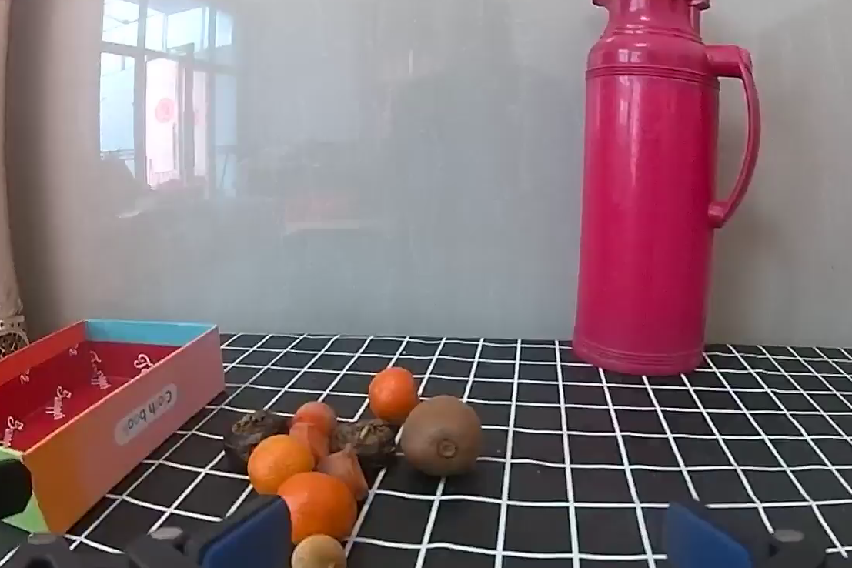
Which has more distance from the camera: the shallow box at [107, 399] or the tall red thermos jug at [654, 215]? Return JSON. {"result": "tall red thermos jug"}
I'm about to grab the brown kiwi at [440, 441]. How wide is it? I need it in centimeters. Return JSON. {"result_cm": 5.0}
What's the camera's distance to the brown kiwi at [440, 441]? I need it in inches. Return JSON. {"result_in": 13.4}
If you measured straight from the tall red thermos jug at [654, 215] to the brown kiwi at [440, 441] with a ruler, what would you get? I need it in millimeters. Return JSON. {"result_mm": 297}
